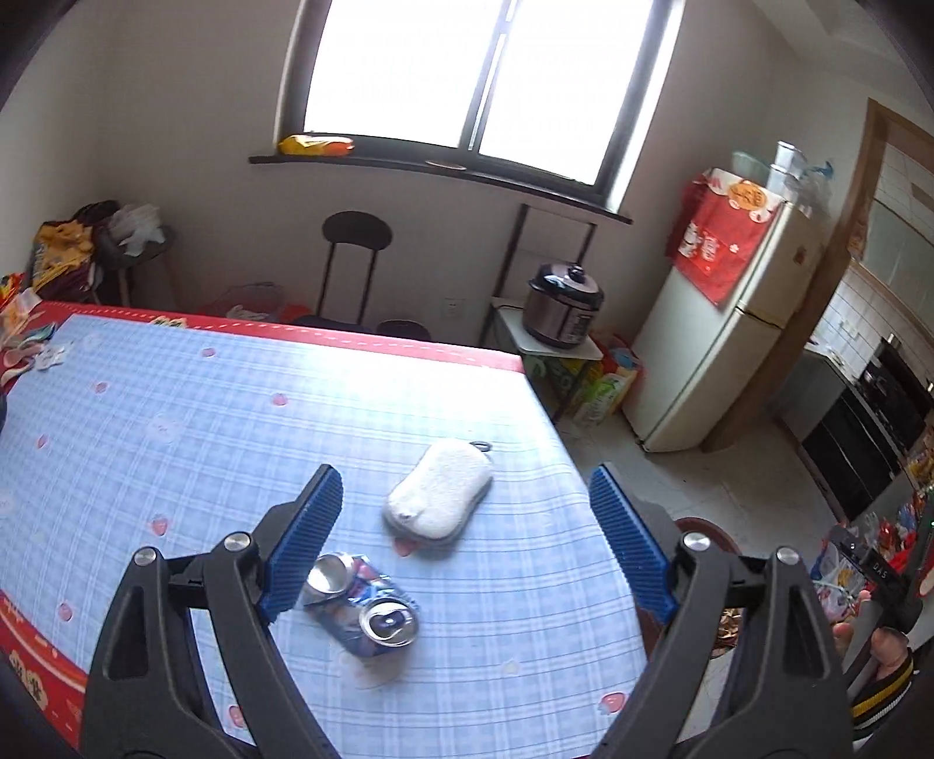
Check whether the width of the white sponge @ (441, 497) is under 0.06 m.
no
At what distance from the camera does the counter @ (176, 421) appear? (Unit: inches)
15.0 in
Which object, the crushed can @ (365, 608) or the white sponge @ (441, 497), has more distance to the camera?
the white sponge
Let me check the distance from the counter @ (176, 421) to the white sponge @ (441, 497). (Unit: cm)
38.9 cm
